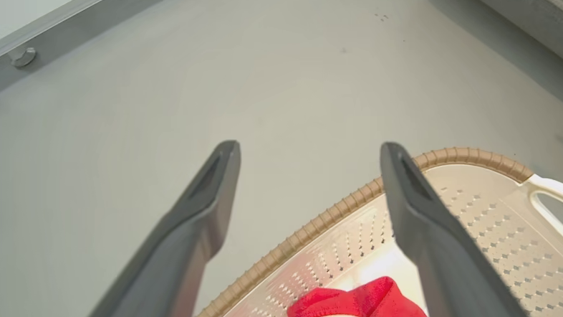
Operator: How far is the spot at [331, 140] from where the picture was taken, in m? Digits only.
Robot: 0.409
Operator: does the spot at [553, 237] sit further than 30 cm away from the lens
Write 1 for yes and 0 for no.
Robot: 0
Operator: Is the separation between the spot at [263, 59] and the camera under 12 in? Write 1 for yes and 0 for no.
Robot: 0
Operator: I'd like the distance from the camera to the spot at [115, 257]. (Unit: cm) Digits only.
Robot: 38.4
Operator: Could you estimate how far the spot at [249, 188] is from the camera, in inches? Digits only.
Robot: 15.6
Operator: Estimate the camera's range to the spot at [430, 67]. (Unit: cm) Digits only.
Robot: 43.5
